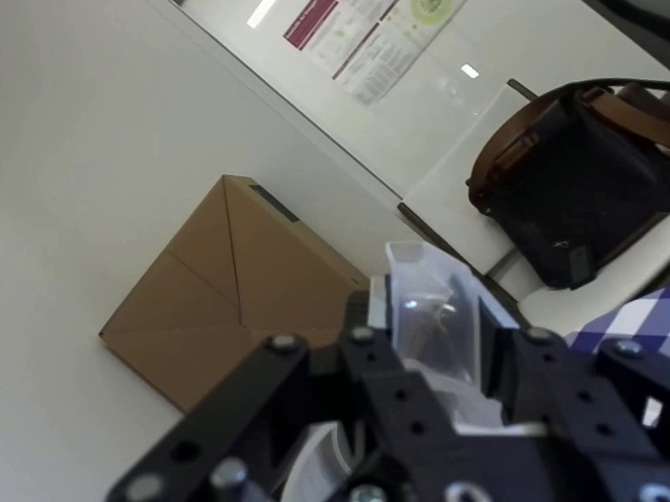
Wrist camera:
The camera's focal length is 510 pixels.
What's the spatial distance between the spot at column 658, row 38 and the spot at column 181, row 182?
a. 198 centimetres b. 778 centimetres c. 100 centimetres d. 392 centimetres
c

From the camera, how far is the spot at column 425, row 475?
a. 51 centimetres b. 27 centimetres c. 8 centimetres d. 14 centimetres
c

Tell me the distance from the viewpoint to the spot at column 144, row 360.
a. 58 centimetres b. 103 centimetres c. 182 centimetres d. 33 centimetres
b

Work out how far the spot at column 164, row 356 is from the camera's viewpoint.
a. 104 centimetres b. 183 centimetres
a

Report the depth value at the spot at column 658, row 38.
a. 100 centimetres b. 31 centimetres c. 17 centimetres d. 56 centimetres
a

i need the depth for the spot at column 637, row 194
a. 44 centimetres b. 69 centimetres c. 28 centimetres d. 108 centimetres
d

